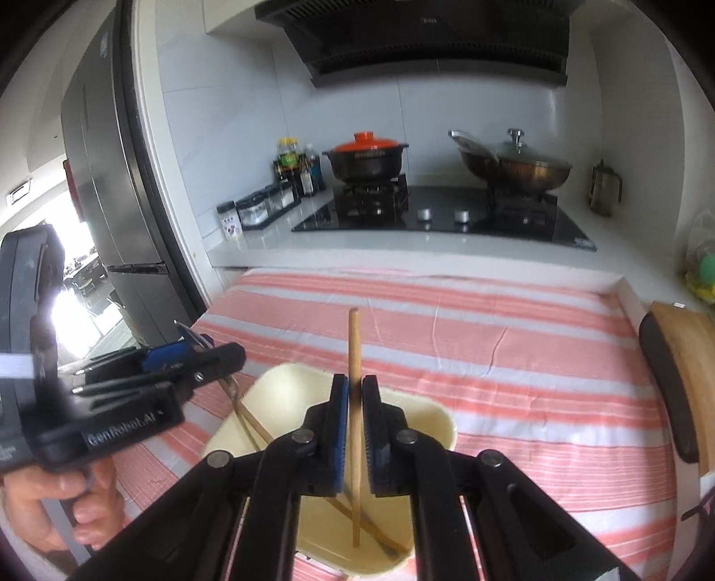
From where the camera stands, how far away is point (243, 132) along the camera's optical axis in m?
0.734

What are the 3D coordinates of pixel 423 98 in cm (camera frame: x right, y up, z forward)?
(24.7, 73.7, 72.8)

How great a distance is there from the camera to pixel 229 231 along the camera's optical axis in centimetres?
70.8

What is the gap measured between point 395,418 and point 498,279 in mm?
470

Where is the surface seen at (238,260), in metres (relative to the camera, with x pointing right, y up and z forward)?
(-0.302, 0.128, 0.676)

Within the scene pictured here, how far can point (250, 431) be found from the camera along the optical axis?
0.194 meters

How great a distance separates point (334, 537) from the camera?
0.195m

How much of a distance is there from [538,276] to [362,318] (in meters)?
0.344

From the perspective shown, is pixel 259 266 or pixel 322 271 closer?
pixel 322 271

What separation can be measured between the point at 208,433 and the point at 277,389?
185 millimetres

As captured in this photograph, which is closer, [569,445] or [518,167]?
[569,445]

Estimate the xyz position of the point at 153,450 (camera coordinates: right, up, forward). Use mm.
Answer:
(-288, -205, 278)

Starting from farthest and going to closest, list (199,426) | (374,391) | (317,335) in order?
(317,335)
(199,426)
(374,391)

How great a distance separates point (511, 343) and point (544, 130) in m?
0.843

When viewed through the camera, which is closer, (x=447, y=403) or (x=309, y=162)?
(x=447, y=403)

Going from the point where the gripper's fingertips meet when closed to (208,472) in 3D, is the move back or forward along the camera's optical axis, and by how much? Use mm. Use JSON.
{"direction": "back", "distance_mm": 72}

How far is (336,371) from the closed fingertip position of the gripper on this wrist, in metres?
0.246

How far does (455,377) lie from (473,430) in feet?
0.260

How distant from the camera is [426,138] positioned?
0.821 metres

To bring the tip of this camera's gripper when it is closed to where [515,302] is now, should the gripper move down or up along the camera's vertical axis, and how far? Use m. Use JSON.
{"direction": "up", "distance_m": 0.047}

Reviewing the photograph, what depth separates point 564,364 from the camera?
0.975 feet

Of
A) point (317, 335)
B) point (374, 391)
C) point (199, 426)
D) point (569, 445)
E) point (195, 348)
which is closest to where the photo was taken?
point (374, 391)

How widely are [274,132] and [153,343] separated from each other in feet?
4.221

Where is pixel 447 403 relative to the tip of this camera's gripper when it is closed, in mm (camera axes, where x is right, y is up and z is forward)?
(112, -76, 171)

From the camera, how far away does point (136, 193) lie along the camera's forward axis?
0.580 metres

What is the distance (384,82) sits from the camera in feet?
2.397

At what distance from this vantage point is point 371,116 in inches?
32.79
